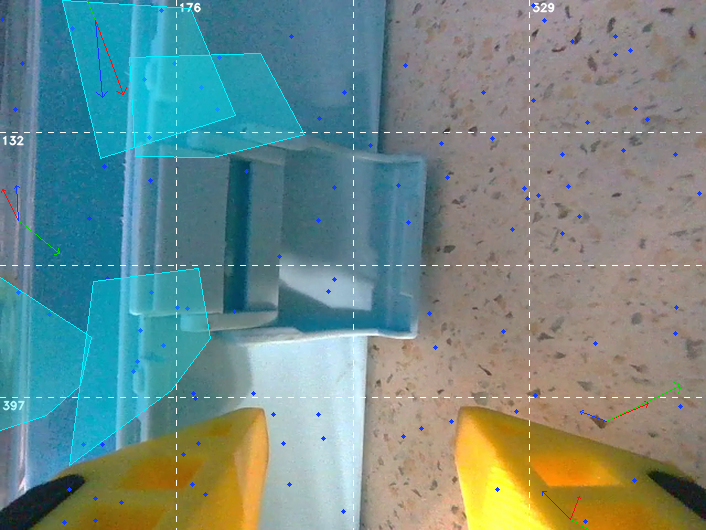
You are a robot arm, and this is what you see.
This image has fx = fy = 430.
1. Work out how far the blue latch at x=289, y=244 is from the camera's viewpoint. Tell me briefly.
Somewhere near 108 mm.
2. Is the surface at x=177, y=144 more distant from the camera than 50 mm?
Yes
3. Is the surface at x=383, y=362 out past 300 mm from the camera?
No
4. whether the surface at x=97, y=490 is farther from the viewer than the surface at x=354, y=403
No
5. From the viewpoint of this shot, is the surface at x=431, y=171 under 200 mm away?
Yes
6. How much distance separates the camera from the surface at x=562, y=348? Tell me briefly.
I'd estimate 94 mm.
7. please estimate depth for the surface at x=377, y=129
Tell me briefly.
Around 131 mm.
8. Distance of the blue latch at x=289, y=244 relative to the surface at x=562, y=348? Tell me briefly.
Close to 67 mm.
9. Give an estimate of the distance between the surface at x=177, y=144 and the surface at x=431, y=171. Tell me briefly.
Roughly 67 mm.
